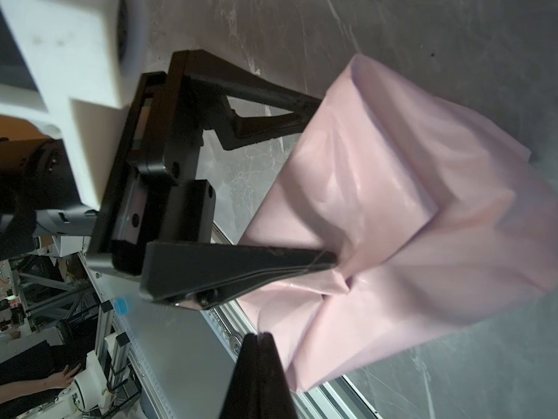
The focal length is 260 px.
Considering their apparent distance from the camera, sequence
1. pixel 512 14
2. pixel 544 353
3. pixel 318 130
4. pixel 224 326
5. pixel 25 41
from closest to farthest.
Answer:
pixel 25 41 → pixel 318 130 → pixel 512 14 → pixel 544 353 → pixel 224 326

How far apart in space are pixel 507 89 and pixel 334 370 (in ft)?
0.617

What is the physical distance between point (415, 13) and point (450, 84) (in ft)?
0.177

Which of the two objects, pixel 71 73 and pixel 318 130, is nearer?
pixel 71 73

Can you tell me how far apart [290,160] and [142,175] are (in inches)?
2.74

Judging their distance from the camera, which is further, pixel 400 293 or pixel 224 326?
pixel 224 326

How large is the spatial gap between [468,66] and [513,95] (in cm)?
3.1

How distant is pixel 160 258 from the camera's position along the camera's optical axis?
0.098 m

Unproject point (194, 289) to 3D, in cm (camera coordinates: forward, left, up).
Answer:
(10.0, 3.2, -2.8)

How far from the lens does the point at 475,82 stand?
0.182 m

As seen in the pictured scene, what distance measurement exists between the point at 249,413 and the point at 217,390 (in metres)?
0.483

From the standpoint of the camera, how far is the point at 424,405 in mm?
252

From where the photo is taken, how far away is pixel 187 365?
51.7 cm

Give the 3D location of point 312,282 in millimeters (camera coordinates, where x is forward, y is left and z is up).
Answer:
(123, -14, -30)

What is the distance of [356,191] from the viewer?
106mm

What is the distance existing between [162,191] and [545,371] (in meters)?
0.268

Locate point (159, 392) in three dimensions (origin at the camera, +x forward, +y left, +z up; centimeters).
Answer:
(64.0, 29.3, -41.2)

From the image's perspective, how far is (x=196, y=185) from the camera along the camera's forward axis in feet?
0.527

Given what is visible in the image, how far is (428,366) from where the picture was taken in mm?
243

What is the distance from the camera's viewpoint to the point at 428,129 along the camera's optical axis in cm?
8.9

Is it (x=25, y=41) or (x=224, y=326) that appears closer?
(x=25, y=41)

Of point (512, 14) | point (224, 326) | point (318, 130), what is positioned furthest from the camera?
point (224, 326)

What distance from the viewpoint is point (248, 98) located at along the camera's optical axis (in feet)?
0.469
